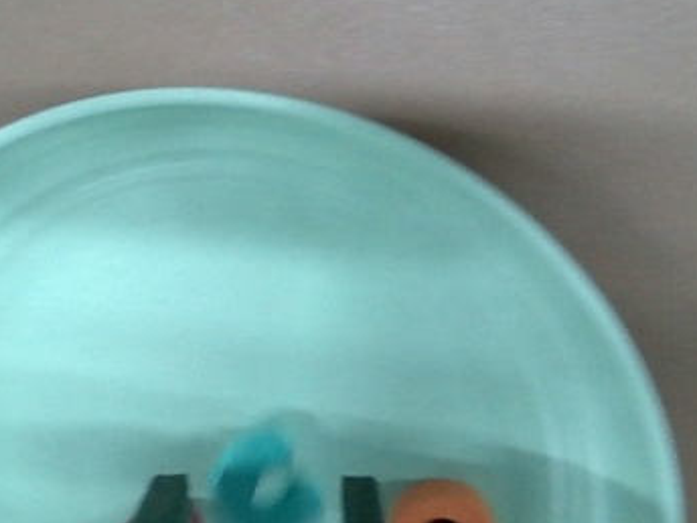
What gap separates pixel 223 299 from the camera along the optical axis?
18.2 centimetres

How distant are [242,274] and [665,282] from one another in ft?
0.312

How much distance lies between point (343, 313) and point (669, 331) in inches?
2.91

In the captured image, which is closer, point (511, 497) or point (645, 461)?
point (645, 461)

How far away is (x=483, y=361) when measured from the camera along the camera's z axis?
179mm

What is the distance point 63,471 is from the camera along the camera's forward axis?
196 millimetres

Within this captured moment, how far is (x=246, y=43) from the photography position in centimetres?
17.1

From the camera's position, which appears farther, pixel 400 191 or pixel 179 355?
pixel 179 355

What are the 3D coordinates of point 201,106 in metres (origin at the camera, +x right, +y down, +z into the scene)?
(-0.029, -0.030, 0.149)

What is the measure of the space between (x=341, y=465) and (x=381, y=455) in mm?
10

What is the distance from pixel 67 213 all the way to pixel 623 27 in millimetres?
128

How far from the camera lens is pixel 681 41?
16.6 cm

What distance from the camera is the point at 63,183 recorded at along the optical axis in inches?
6.67

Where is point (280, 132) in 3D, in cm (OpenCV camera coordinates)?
(-1.4, -2.6, 15.7)

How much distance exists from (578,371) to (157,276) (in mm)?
96

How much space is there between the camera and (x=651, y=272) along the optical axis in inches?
7.03

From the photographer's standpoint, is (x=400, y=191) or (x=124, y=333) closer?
(x=400, y=191)

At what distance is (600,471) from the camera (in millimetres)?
175

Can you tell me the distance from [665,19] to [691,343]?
0.072 meters

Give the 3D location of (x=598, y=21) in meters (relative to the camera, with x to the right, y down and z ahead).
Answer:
(0.053, -0.051, 0.166)

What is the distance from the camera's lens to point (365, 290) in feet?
0.586
